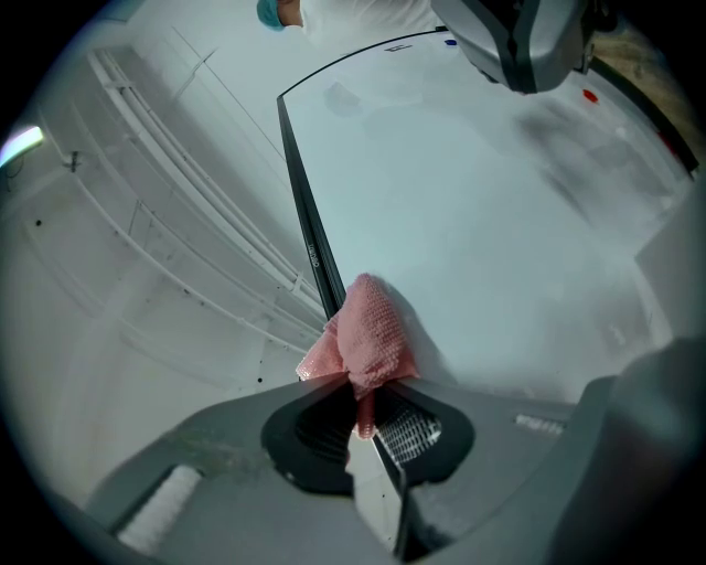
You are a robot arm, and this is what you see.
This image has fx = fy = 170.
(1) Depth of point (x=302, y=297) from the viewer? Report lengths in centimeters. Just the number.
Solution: 175.9
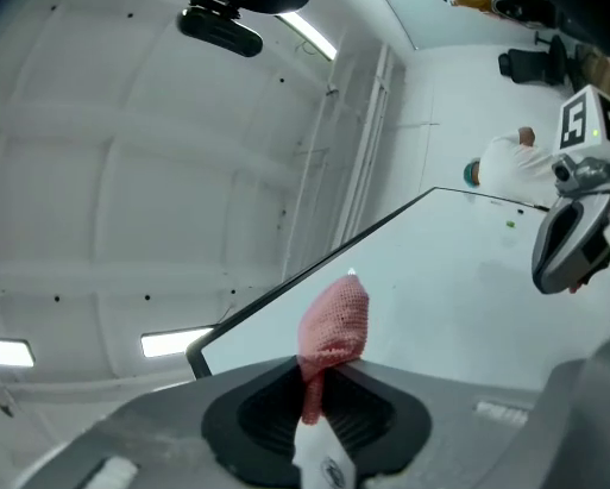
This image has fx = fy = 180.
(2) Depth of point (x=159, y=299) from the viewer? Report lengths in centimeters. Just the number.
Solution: 165.3
